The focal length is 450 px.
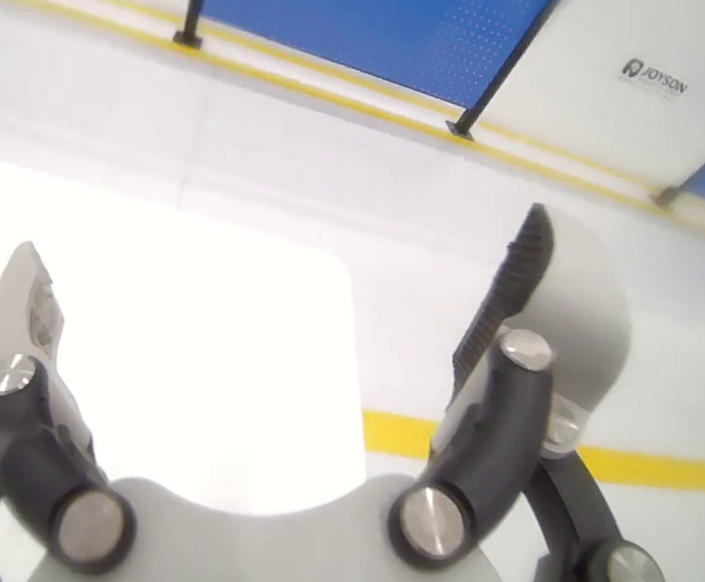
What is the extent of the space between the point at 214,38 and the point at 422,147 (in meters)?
1.084

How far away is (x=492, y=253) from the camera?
1.786m

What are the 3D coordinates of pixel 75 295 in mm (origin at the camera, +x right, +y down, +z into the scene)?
(-224, 6, 340)

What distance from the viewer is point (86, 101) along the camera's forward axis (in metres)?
1.334

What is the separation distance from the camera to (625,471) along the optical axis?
4.729 feet

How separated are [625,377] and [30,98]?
2.185 m

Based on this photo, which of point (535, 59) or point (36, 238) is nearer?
point (36, 238)

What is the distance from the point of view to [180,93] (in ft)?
5.134

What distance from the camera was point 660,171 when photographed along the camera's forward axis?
275.0cm

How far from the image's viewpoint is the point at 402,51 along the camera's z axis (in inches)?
80.01

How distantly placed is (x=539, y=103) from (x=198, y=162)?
71.25 inches

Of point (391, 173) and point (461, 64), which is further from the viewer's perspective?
point (461, 64)

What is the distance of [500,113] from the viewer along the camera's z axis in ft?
7.752

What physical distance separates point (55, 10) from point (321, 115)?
119.2 cm

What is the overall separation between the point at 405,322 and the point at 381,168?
0.713m

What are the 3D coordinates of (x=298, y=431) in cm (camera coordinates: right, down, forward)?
(-4.3, 10.8, 36.6)

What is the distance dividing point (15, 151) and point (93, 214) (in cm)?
108.1

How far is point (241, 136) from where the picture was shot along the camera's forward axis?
156.8cm

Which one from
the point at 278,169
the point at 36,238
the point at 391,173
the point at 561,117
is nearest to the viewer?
the point at 36,238

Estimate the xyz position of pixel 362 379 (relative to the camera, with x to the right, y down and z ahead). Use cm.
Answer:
(2.0, 22.2, 121.8)

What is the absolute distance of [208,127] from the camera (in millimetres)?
1517

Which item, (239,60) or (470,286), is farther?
(239,60)

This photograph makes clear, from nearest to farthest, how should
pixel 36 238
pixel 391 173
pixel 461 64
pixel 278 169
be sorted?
pixel 36 238, pixel 278 169, pixel 391 173, pixel 461 64
